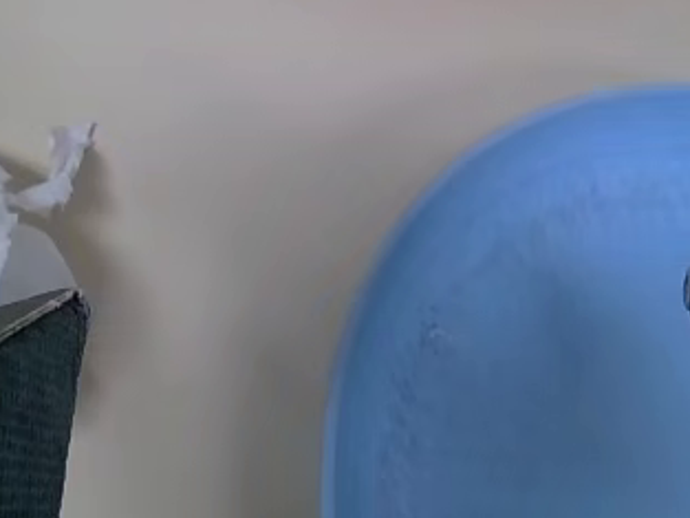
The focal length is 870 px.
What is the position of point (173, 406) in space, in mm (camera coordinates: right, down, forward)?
(-33, 28, 166)

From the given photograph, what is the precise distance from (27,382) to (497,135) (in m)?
0.129

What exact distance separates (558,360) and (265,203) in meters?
0.072

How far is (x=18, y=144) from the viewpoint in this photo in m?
0.194

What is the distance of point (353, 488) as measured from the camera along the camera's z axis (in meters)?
0.148

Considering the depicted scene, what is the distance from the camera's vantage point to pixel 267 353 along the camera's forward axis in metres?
0.178

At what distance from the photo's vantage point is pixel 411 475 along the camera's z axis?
156 mm

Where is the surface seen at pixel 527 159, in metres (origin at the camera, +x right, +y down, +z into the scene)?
(0.040, -0.022, 0.192)

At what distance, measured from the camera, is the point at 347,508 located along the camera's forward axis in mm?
146

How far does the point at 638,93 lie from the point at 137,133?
0.114 meters

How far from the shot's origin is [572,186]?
197 millimetres

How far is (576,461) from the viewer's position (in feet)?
0.556

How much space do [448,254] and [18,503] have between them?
11.6cm

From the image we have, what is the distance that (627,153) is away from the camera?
203mm

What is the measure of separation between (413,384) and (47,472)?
3.52 inches

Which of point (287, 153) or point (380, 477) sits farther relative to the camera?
point (287, 153)

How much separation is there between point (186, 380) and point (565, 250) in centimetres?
8.6

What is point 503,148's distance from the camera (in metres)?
0.188

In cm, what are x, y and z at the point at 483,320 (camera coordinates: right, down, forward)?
(2.8, 1.2, 17.7)
